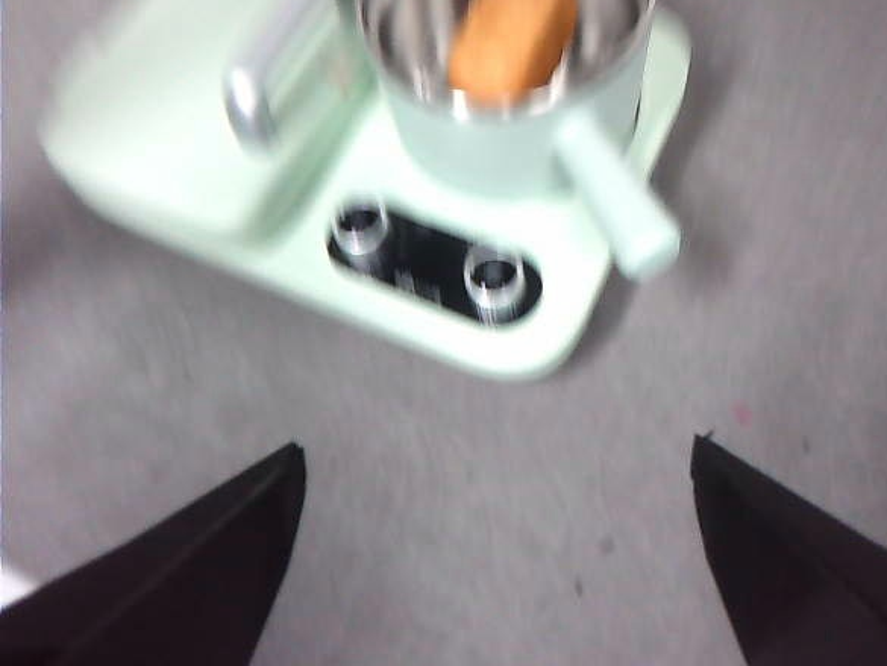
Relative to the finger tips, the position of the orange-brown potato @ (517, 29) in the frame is higher.
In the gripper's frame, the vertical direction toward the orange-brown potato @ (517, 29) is up.
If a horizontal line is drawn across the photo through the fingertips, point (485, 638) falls below it.
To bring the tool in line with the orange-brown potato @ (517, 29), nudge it right.
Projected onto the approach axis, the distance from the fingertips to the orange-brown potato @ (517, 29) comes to 27.4 centimetres.
